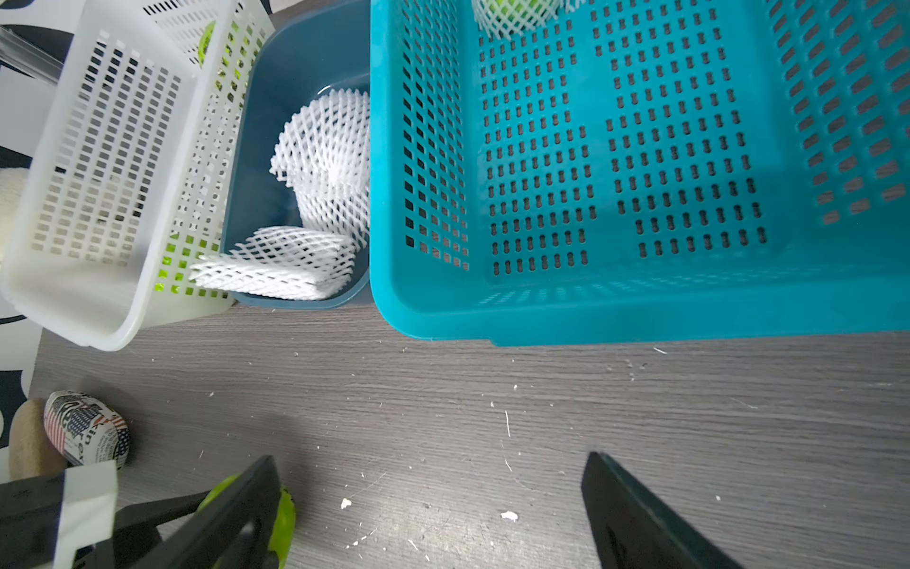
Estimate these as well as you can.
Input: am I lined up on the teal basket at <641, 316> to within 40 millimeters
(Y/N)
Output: N
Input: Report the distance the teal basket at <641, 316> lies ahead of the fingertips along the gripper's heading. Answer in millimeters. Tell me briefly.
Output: 41 millimeters or so.
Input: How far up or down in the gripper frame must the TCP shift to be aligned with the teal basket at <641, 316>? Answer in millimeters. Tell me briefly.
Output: Shift 25 millimeters up.
